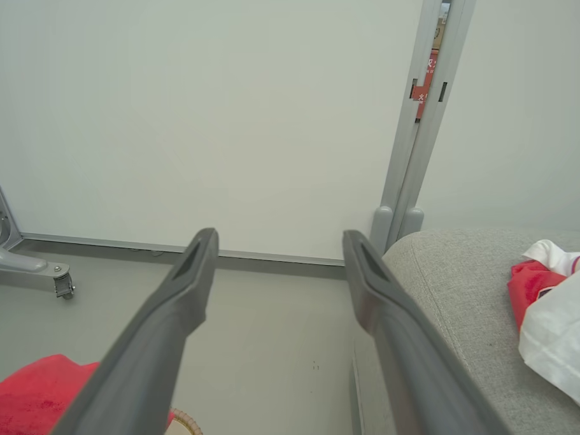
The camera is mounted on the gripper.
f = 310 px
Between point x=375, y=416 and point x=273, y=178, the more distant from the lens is point x=273, y=178.
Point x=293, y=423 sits 0.520m from the camera.
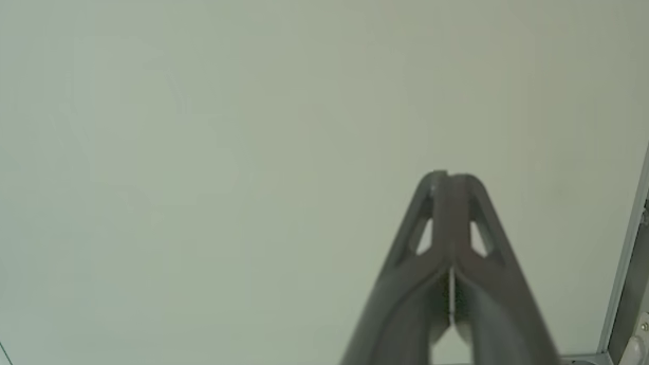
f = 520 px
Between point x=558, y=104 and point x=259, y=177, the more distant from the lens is point x=259, y=177.
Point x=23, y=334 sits 1.108m from the camera.
